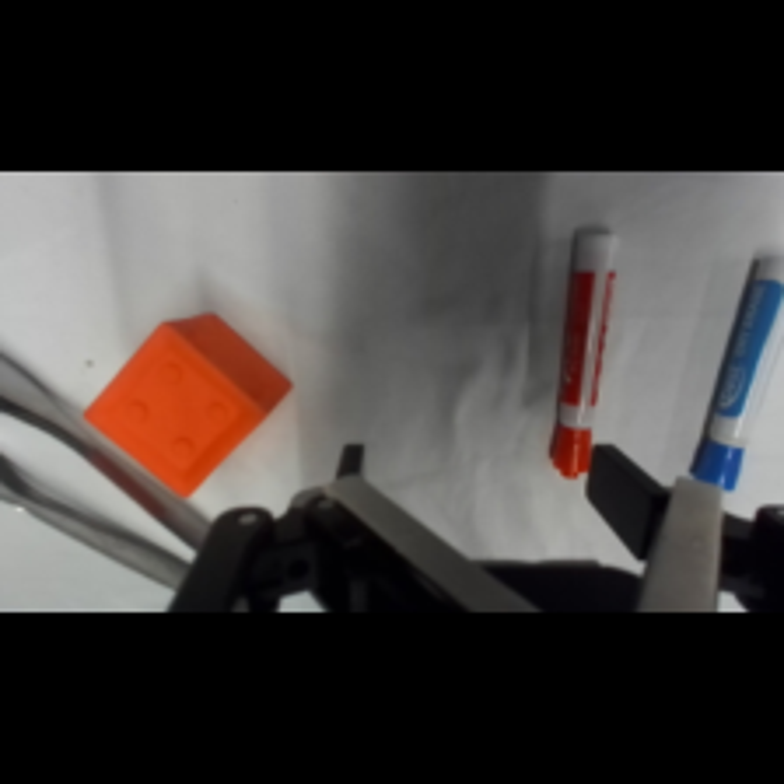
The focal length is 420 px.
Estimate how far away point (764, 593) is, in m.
0.100
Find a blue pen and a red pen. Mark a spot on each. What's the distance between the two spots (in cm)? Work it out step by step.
Blue pen: at (754, 341), depth ≈ 22.1 cm
Red pen: at (593, 281), depth ≈ 20.9 cm
Gap across the image ≈ 9.4 cm
Depth gap = 22.1 - 20.9 = 1.2 cm
Total distance = √(gap across the image² + depth gap²) = √(9.4² + 1.2²) = 9.5 cm
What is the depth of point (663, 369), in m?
0.233
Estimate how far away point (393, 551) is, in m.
0.085
